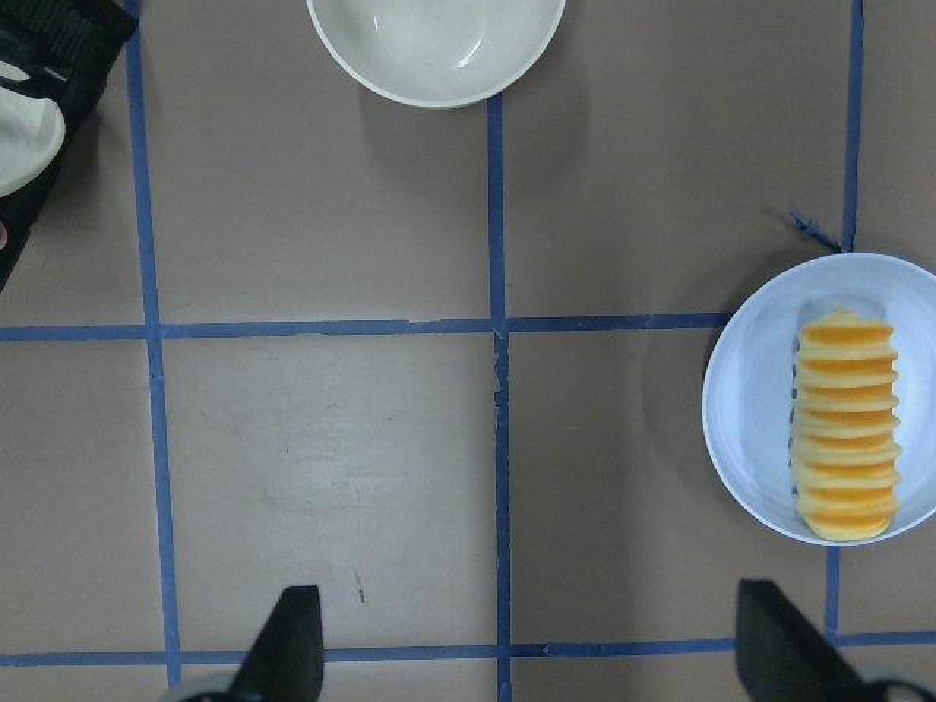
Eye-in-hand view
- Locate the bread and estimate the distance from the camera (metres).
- (846, 424), 0.436 m
